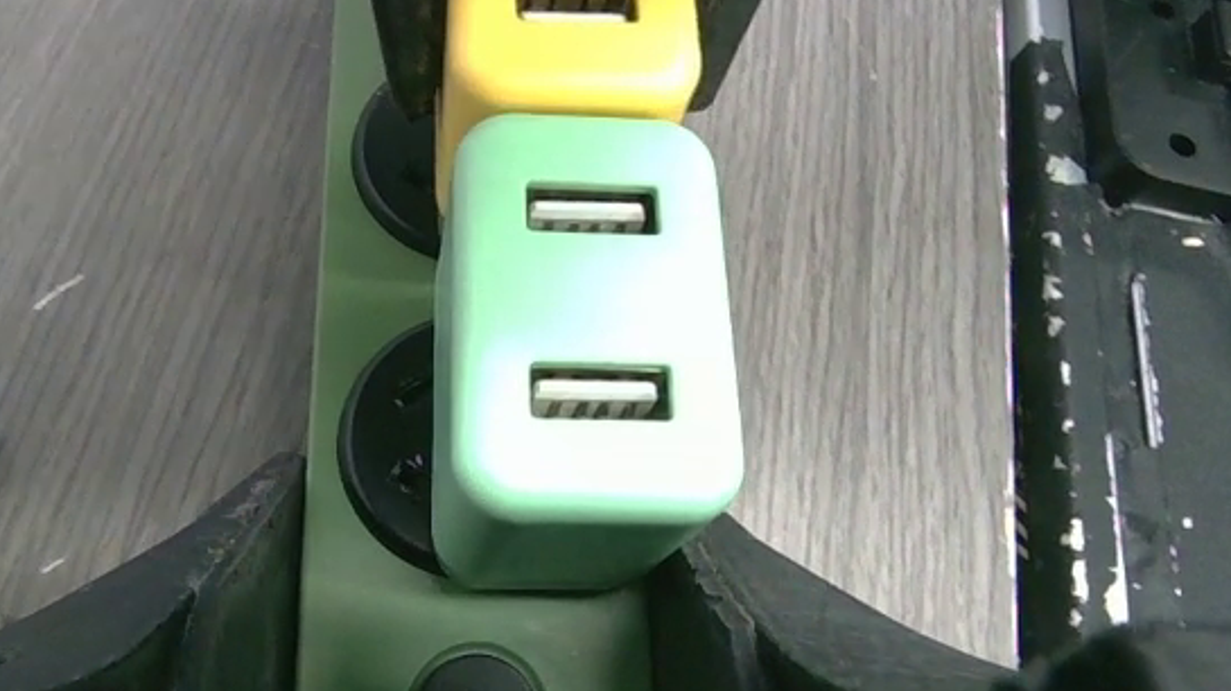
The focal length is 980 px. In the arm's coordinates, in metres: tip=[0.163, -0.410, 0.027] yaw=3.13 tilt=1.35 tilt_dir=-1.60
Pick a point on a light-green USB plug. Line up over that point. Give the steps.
Light-green USB plug: at (588, 434)
Going straight down, the gripper lands at: (468, 485)
Error right in the picture ≈ 0.004 m
Error up in the picture ≈ -0.020 m, ignoring height (the point only appears above the landing spot because of the viewpoint)
Picture right, in the arm's axes = (cos(yaw), sin(yaw)) = (cos(3.13), sin(3.13)) = (-1.000, 0.012)
Picture up, in the arm's axes = (-sin(yaw), cos(yaw)) = (-0.012, -1.000)
Move = error right × picture right + error up × picture up = 0.004 × (-1.000, 0.012) + (-0.020) × (-0.012, -1.000) = (-0.004, 0.020) m
New position = tip + move = (0.163, -0.410) + (-0.004, 0.020) = (0.159, -0.390) m
Length of the move = √((-0.004)² + 0.020²) = 0.02040 m
Lined up already (within 0.02 m)? 0.02040 ≥ 0.02, so no
